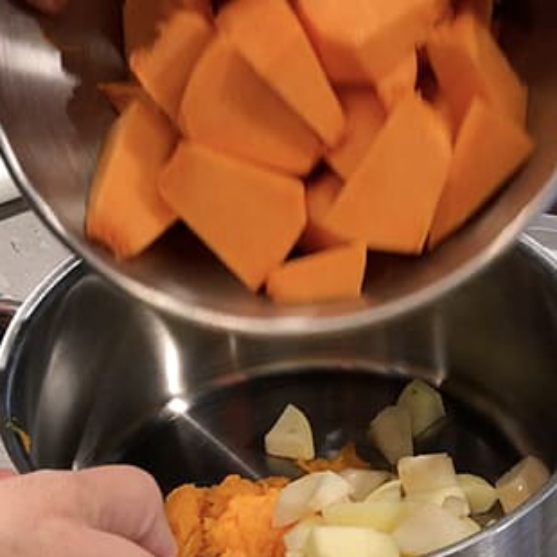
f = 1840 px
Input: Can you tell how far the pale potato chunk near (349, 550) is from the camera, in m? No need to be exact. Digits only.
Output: 0.55
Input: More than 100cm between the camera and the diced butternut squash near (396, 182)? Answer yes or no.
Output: no
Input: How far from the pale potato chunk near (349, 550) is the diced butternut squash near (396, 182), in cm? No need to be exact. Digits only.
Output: 12
